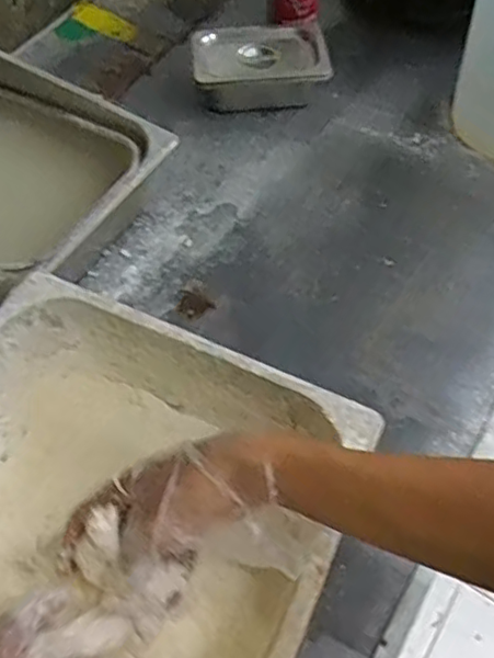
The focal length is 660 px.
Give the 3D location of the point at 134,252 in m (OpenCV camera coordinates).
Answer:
(-0.132, -0.089, 0.771)

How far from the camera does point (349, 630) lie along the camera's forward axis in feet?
1.816

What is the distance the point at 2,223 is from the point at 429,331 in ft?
1.867

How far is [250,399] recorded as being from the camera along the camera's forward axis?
552mm

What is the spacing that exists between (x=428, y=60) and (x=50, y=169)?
578 mm

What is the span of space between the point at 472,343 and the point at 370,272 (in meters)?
0.134

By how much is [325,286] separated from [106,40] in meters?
0.559

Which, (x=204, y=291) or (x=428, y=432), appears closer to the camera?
(x=428, y=432)

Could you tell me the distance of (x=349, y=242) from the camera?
76.7 centimetres

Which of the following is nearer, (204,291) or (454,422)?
(454,422)

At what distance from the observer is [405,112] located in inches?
34.75

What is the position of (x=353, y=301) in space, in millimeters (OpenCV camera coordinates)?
(117, -31, 723)

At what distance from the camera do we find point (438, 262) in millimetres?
748

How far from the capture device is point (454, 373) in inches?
26.70

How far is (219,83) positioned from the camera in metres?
0.848

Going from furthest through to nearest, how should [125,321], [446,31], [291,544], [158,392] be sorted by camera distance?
1. [446,31]
2. [158,392]
3. [125,321]
4. [291,544]

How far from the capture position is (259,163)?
0.846m

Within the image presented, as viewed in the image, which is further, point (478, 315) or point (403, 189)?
point (403, 189)

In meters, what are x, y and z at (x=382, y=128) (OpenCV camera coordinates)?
(0.182, -0.268, 0.875)

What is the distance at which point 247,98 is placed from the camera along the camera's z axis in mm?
876

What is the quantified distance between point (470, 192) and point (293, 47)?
30.8 cm

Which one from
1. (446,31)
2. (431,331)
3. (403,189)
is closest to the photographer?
(431,331)

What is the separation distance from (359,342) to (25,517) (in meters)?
0.362
